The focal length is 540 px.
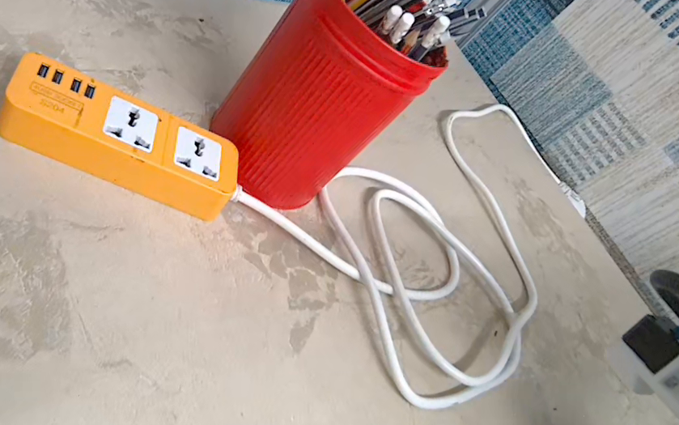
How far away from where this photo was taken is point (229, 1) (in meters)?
0.536

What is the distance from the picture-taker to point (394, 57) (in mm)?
330

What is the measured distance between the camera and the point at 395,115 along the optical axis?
1.220ft

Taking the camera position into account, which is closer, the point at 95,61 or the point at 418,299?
the point at 95,61

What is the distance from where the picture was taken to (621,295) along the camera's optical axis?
70.2cm

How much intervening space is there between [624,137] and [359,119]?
587mm

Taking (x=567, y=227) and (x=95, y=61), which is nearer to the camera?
(x=95, y=61)

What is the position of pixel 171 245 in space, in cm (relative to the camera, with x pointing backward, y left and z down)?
(-34.1, 11.1, 2.0)

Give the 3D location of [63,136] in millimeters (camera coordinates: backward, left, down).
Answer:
(-303, 169, -43)

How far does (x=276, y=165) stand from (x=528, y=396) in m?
0.273

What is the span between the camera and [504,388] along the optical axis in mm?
476

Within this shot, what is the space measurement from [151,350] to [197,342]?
29mm

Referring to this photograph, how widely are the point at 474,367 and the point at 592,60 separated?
0.545 meters

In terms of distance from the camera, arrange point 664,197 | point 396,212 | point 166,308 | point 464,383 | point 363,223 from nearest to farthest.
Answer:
point 166,308
point 464,383
point 363,223
point 396,212
point 664,197

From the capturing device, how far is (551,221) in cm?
70.3

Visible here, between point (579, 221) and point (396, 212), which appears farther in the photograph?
point (579, 221)

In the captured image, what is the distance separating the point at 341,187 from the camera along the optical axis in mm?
488

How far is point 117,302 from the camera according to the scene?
0.296 meters

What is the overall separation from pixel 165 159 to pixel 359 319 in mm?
180

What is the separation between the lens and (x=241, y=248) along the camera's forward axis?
378mm

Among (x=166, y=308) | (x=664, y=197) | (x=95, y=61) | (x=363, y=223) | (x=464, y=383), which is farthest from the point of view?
(x=664, y=197)

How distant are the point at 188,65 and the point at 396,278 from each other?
23.9cm

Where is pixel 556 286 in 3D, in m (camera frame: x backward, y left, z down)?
(-0.625, -0.210, 0.067)
